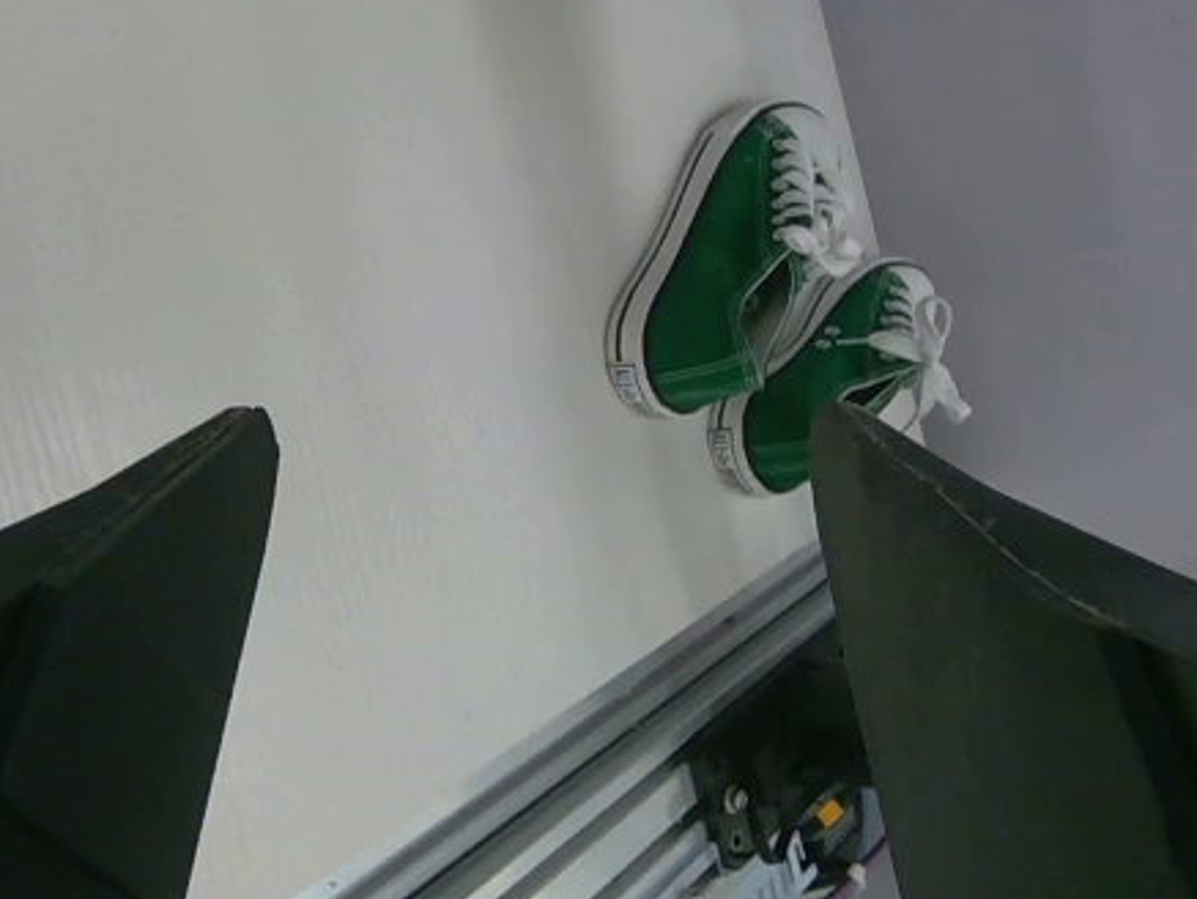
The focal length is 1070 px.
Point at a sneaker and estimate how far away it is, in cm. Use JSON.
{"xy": [751, 231], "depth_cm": 58.0}
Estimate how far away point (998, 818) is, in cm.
8.7
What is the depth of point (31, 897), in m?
0.081
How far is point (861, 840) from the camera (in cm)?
62.8
